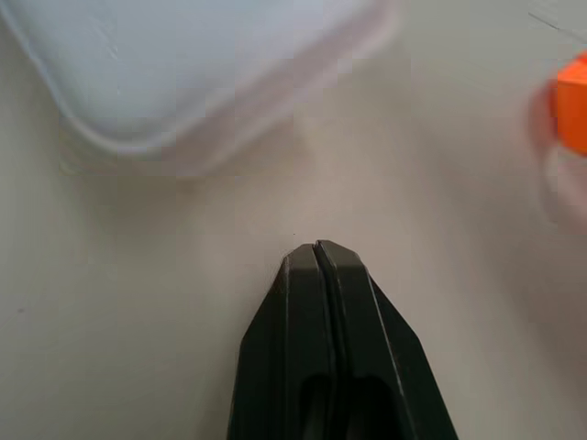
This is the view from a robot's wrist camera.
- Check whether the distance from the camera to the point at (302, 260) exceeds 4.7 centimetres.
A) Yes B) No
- A
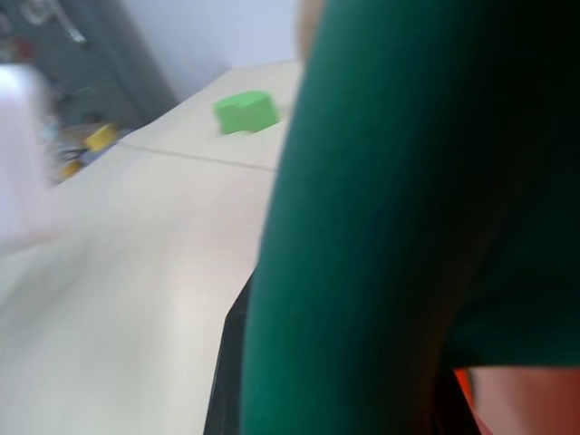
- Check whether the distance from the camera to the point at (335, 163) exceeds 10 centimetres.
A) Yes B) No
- B
